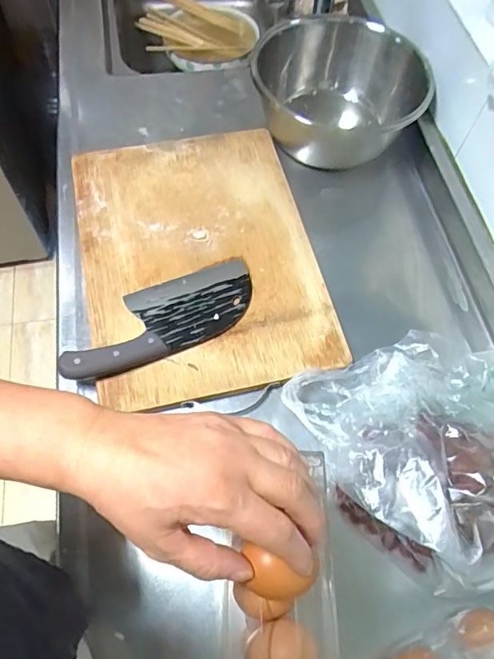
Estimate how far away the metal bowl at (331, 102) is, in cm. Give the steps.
Edge pixels: (254, 83), (434, 83)
True size across the view ≈ 27.7 cm
Size in pixels = 434 - 254 = 180 px
Focal length ≈ 480 px
Depth = focal length × true size / size in pixels = 480 × 27.7 / 180 = 73.9 cm
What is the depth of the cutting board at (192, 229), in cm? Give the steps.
Edge pixels: (190, 138), (227, 394)
True size across the view ≈ 33.5 cm
Size in pixels = √((227 - 190)² + (394 - 138)²) = 259 px
Depth = focal length × true size / size in pixels = 480 × 33.5 / 259 = 62.1 cm
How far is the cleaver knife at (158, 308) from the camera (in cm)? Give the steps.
Edge pixels: (57, 362), (252, 287)
True size across the view ≈ 24.3 cm
Size in pixels = √((252 - 57)² + (362 - 287)²) = 209 px
Depth = focal length × true size / size in pixels = 480 × 24.3 / 209 = 55.8 cm
